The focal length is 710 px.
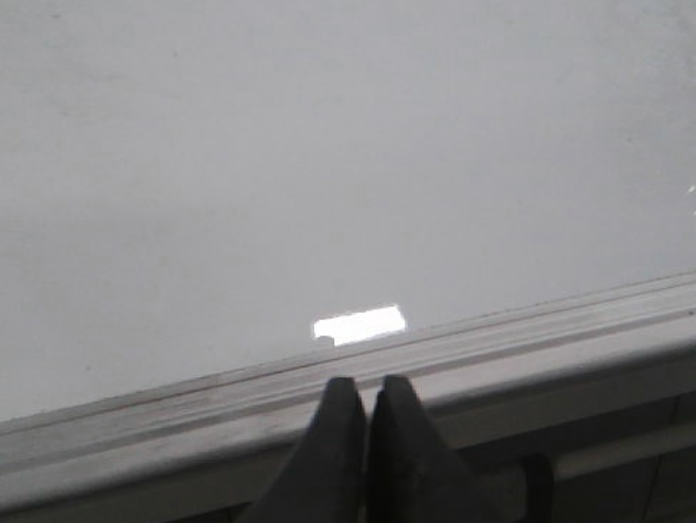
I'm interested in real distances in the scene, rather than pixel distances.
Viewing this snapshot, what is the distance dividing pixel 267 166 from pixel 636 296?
105mm

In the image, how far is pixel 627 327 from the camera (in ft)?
0.611

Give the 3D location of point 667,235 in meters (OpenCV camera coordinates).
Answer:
(0.088, -0.007, 0.195)

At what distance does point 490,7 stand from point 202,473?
14.2 cm

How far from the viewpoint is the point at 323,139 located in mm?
187

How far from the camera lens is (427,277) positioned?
7.35 inches

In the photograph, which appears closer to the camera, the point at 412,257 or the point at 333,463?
the point at 333,463

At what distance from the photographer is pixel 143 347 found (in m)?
0.178

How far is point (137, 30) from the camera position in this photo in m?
0.183

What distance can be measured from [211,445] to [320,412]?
0.075 meters

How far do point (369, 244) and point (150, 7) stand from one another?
84 millimetres

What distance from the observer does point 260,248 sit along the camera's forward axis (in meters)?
0.183

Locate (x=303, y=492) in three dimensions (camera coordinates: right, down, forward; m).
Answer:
(-0.005, 0.025, 0.080)

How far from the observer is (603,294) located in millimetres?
191

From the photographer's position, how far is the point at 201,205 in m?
0.182

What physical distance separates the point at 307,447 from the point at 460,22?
141 millimetres

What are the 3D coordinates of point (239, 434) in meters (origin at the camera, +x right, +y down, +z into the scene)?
(-0.025, 0.040, 0.167)

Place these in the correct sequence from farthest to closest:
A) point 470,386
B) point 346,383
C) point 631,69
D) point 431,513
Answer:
point 631,69 → point 470,386 → point 346,383 → point 431,513

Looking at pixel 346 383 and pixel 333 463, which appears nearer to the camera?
pixel 333 463

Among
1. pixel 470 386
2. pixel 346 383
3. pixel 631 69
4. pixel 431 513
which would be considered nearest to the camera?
pixel 431 513

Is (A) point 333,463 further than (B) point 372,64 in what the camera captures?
No

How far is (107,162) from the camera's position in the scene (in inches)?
7.10

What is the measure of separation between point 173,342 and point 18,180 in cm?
5.5
